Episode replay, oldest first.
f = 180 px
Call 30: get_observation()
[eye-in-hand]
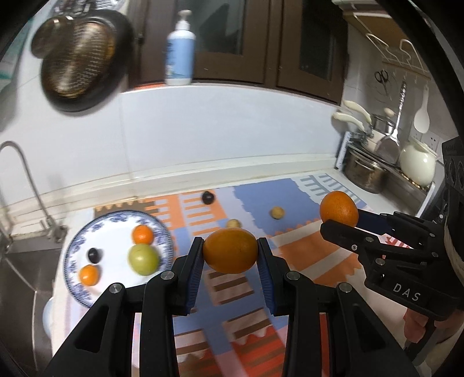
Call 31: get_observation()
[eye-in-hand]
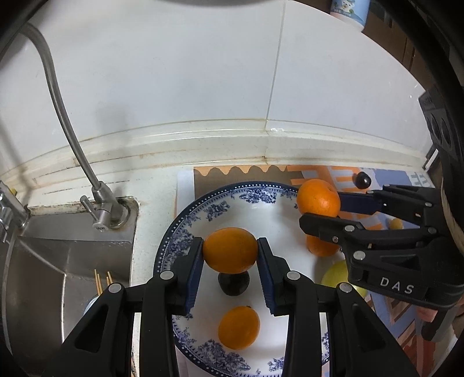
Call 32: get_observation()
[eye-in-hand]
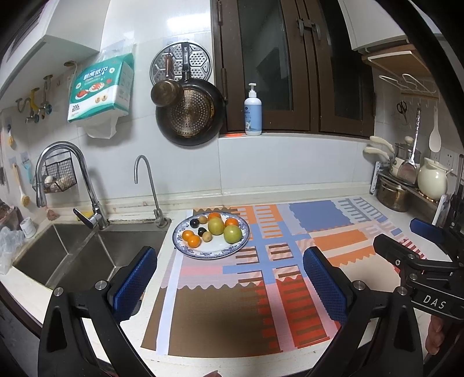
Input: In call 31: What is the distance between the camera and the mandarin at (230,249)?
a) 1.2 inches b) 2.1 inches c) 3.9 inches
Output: c) 3.9 inches
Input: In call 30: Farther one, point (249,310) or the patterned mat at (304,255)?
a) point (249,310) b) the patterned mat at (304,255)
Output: b) the patterned mat at (304,255)
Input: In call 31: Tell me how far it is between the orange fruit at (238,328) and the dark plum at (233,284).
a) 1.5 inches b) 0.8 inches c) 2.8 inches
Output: a) 1.5 inches
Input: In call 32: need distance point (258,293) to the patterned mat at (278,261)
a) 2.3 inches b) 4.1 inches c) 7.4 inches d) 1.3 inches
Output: b) 4.1 inches
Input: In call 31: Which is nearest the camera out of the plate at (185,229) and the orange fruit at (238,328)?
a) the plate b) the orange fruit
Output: b) the orange fruit
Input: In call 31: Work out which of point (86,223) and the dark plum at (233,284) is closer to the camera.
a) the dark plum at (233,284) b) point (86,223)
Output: a) the dark plum at (233,284)
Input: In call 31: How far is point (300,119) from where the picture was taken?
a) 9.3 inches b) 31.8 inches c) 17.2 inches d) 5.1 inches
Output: a) 9.3 inches
